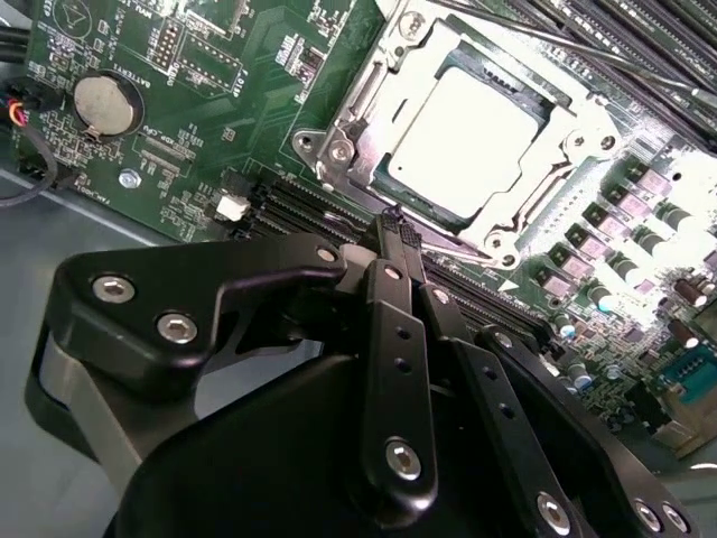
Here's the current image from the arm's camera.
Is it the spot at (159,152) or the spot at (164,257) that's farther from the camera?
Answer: the spot at (159,152)
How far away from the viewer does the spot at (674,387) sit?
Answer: 21.0 cm
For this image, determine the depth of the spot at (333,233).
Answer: 17.8 cm
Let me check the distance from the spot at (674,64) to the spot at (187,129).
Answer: 16.8 cm
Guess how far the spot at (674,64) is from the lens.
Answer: 14.5 cm
